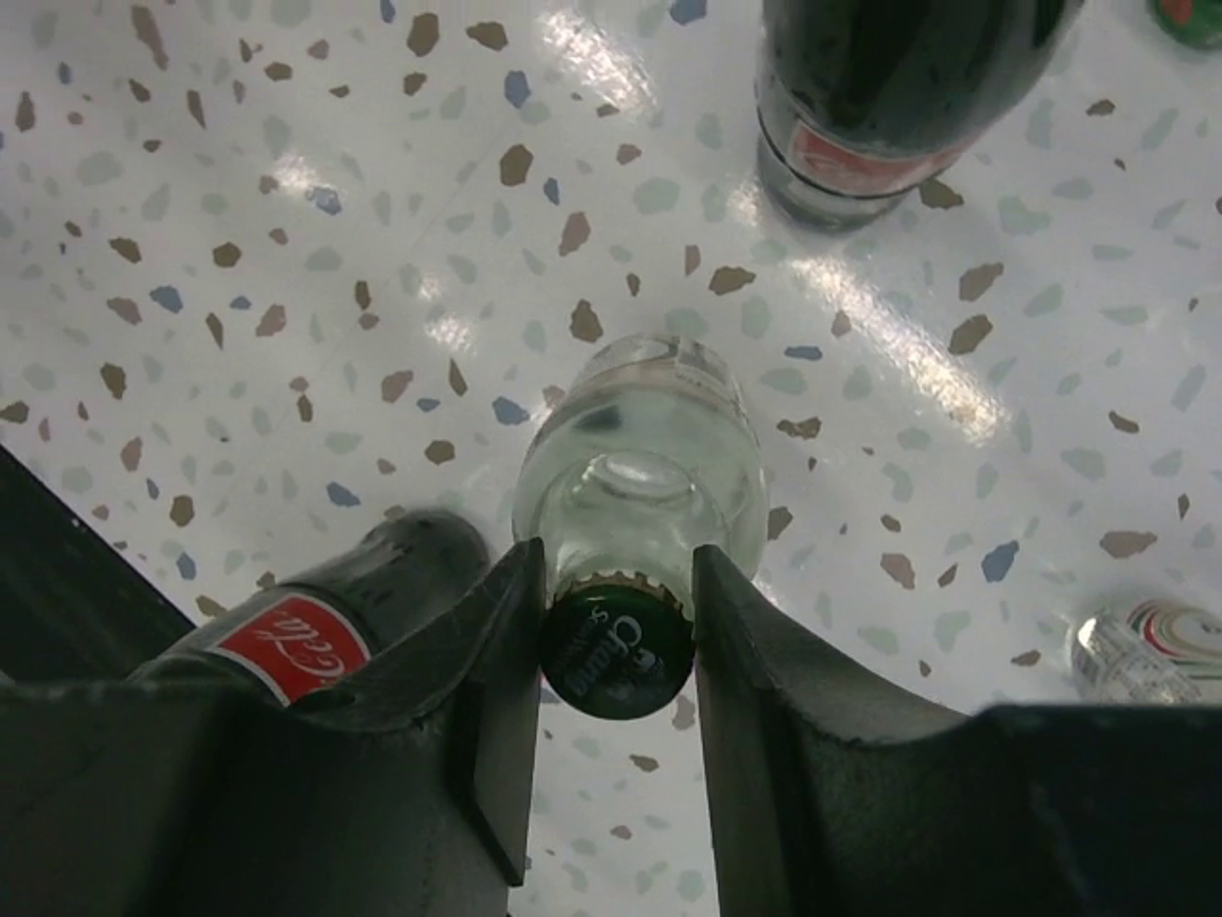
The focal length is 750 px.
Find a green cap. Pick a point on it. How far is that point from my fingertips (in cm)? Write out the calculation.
Where the fingertips would meet: pixel (618, 560), depth ≈ 14.9 cm
Green cap: pixel (617, 648), depth ≈ 12.7 cm
Forward = object depth - fingertip depth = 12.7 - 14.9 = -2.2 cm
Right of the fingertips ≈ 0.0 cm
Down from the fingertips ≈ 1.2 cm
Distance = √(forward² + right² + down²) = √((-2.2)² + 0.0² + 1.2²) = 2.5 cm
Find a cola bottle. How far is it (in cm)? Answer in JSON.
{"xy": [312, 629], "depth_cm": 24.4}
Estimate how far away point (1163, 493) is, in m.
0.323
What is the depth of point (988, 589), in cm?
34.4
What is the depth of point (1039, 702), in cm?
34.4
